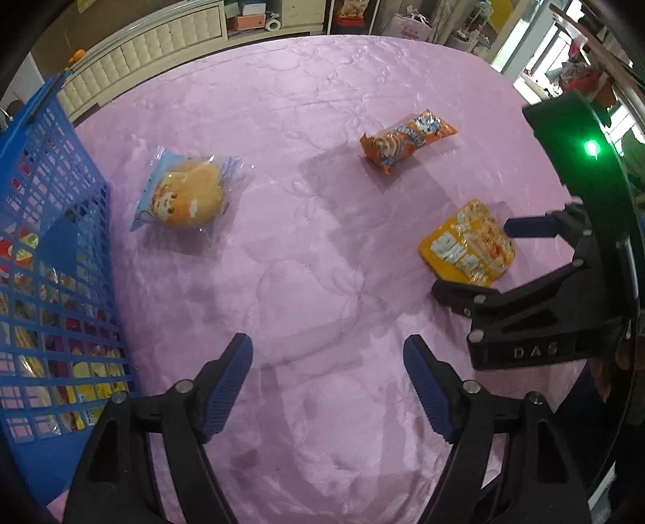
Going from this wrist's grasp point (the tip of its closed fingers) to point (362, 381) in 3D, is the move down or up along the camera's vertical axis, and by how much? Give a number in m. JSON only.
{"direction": "down", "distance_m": 0.027}

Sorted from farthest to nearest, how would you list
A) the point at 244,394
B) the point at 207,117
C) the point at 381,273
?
the point at 207,117 > the point at 381,273 > the point at 244,394

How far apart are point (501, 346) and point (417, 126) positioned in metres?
0.17

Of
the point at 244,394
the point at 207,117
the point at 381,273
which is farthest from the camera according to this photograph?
the point at 207,117

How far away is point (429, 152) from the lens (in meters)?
0.18

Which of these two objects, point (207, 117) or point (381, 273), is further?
point (207, 117)

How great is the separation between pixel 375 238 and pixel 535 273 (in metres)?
0.16

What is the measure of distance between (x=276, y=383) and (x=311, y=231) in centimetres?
9.1

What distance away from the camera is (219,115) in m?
0.17

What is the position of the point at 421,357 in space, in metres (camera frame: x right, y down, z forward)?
(0.038, 0.035, 0.089)

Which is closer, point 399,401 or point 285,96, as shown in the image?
point 399,401

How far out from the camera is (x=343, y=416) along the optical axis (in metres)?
0.12

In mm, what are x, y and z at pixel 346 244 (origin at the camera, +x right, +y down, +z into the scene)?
(12, -16, 150)

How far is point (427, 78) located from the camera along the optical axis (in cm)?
23.1

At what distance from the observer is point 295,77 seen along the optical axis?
19.9cm

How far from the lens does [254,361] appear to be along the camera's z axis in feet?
0.41

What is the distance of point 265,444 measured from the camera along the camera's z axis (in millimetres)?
111

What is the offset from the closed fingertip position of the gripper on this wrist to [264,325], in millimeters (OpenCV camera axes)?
(-34, -4, 1)

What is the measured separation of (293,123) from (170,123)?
0.12m

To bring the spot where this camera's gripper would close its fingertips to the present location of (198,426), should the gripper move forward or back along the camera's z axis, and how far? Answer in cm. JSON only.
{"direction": "back", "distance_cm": 7.4}

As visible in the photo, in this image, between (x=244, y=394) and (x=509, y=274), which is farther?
(x=509, y=274)

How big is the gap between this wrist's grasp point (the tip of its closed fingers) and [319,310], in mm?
15

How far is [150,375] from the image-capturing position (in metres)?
0.11

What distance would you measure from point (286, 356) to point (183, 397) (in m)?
0.07

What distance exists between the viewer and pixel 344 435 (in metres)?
0.12

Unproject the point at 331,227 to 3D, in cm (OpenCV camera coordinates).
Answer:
(0.3, -2.7, 15.2)

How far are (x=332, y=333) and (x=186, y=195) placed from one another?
11.6cm
